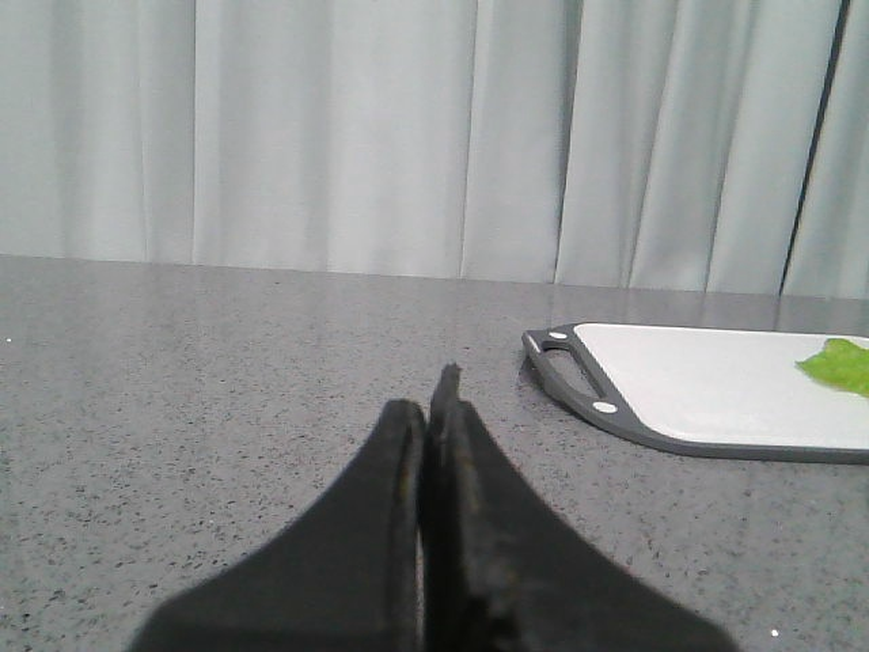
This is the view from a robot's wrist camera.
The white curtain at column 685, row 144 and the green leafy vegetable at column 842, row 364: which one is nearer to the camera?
The green leafy vegetable.
